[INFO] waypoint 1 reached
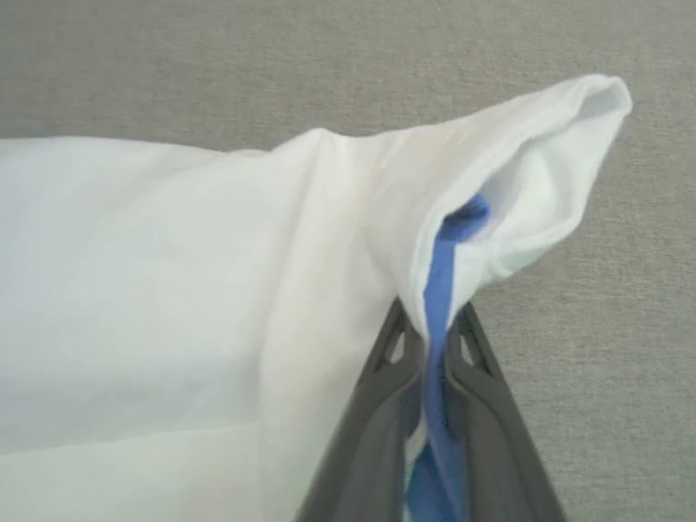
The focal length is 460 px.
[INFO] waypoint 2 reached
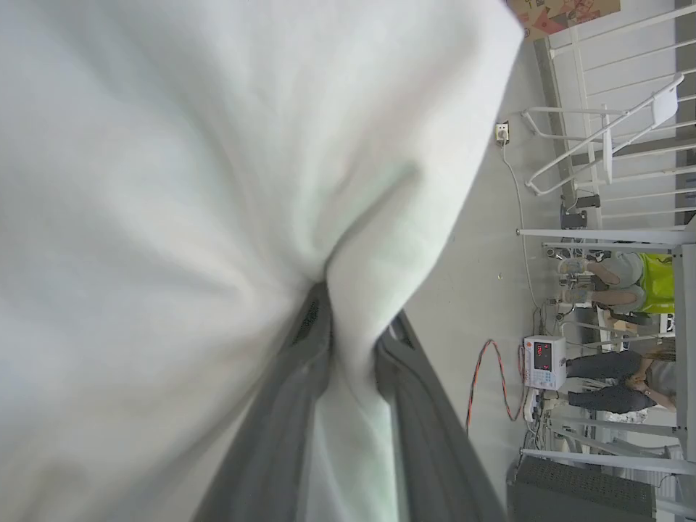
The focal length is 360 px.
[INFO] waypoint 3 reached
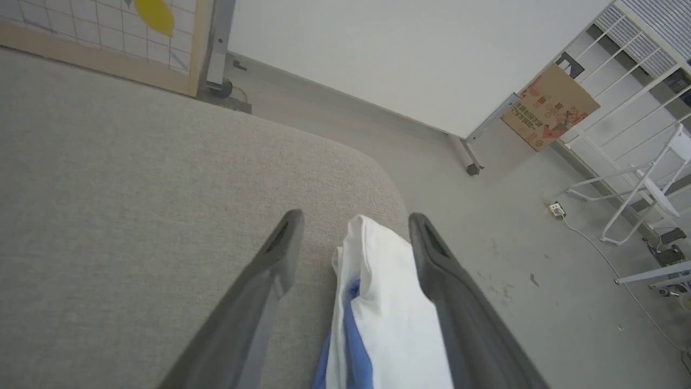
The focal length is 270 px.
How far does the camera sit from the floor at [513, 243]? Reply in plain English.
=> Looking through the camera, the floor at [513, 243] is about 125.1 cm away.
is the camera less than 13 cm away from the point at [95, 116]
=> no
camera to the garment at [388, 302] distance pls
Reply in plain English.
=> The distance from the camera to the garment at [388, 302] is 18.3 cm.
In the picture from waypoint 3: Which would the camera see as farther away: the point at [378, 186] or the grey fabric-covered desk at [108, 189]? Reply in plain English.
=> Comparing the grey fabric-covered desk at [108, 189] and the point at [378, 186], the more distant object is the point at [378, 186].
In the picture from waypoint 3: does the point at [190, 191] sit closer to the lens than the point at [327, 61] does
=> yes
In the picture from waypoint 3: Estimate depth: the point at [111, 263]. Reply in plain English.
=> Relative to the camera, the point at [111, 263] sits at a depth of 15.7 cm.
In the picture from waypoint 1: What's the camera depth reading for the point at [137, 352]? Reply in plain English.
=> Along the camera's viewing axis, the point at [137, 352] is 17.4 cm out.
